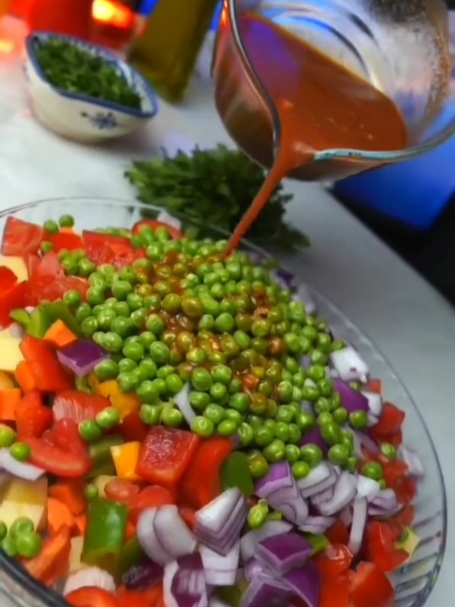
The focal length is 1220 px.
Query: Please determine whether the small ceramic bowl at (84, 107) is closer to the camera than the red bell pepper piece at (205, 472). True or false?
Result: False
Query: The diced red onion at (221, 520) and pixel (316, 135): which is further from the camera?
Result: pixel (316, 135)
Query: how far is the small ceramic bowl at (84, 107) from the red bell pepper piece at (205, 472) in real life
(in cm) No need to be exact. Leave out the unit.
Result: 35
